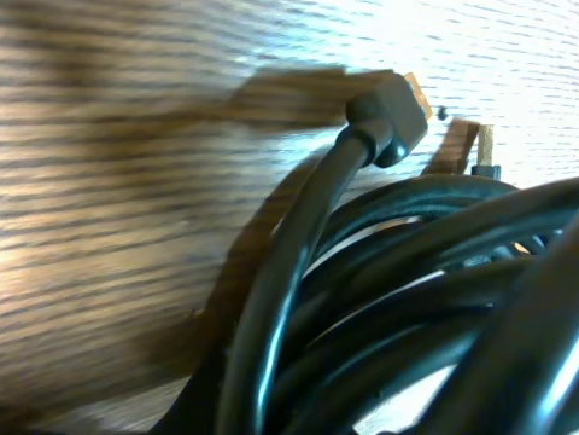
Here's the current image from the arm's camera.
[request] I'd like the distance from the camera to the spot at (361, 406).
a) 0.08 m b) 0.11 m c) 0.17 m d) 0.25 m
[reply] a
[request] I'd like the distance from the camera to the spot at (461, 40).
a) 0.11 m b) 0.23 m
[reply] a
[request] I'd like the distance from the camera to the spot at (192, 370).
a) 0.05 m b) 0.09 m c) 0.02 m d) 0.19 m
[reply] b
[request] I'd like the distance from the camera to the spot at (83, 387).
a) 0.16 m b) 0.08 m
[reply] b
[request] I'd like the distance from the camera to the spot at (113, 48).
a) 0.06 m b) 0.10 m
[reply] a
